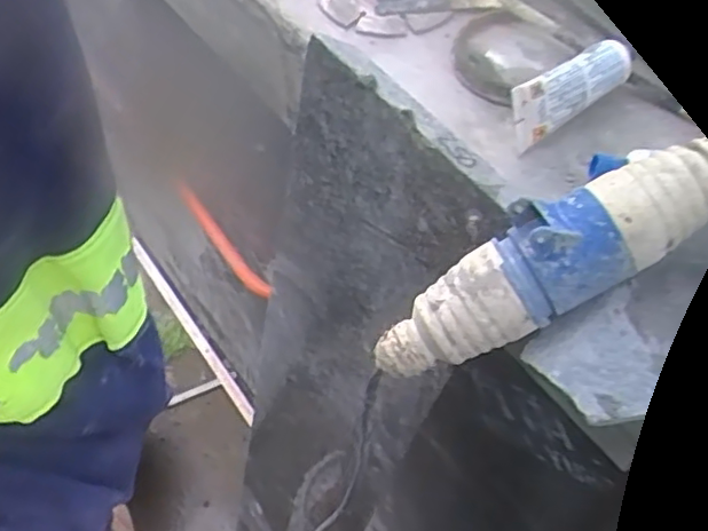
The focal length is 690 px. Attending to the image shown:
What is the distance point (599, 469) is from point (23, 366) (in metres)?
0.37

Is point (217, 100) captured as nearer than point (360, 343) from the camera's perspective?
No

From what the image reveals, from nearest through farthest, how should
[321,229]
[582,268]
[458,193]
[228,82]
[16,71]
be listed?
[16,71] → [582,268] → [458,193] → [321,229] → [228,82]

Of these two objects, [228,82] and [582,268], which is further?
[228,82]

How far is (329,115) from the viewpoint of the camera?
45.7 cm

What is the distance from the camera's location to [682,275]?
1.127 feet

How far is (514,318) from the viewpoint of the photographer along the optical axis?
0.32 metres

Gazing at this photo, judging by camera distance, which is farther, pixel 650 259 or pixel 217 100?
pixel 217 100

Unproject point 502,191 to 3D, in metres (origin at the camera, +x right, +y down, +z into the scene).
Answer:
(0.077, -0.039, 0.363)

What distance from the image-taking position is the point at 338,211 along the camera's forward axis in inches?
19.10

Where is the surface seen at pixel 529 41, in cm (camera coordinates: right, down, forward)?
(11.2, -14.3, 44.2)

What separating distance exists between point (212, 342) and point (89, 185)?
4.325ft

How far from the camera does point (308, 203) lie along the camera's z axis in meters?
0.52

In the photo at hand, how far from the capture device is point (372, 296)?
49.9 centimetres

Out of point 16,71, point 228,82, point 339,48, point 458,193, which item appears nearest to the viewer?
point 16,71

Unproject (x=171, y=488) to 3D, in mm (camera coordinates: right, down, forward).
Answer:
(-372, 453, 1413)

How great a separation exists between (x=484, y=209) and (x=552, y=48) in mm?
135

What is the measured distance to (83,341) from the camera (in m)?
0.24

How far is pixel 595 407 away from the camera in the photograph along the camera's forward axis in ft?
1.03

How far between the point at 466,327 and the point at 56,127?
0.21 meters

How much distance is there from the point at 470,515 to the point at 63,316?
622 millimetres

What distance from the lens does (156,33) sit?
721mm

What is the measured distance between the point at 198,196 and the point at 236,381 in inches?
25.39
